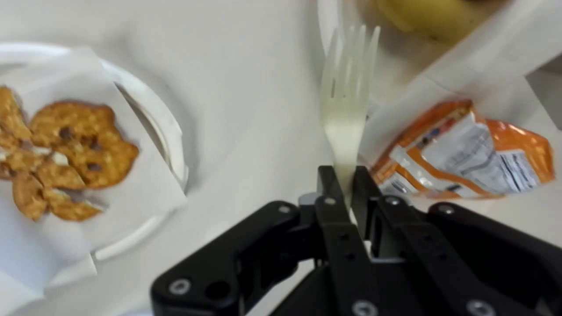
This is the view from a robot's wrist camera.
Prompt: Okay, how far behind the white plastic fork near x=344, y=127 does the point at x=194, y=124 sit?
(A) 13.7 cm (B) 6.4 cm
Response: B

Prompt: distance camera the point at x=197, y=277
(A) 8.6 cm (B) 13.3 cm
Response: A

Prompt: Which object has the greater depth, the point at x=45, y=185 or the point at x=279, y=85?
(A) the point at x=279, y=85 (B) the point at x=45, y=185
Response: A

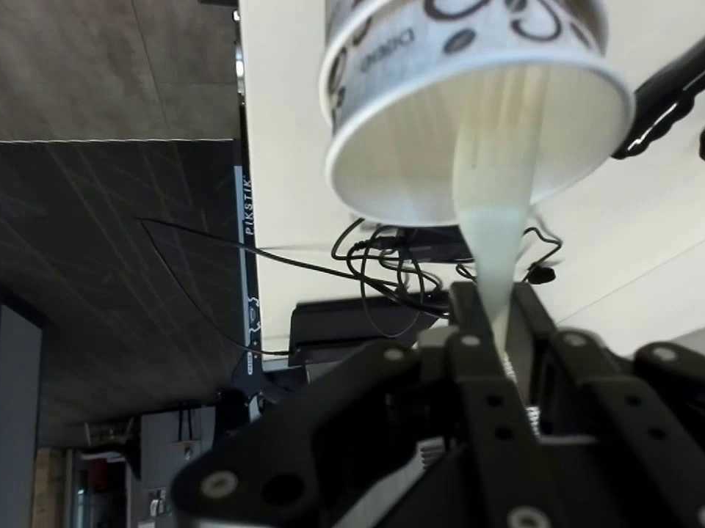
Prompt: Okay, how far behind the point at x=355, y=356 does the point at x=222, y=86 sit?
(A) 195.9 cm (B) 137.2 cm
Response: B

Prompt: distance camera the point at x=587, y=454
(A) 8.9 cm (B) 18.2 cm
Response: A

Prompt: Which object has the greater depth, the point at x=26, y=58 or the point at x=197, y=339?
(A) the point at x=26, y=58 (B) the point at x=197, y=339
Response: B

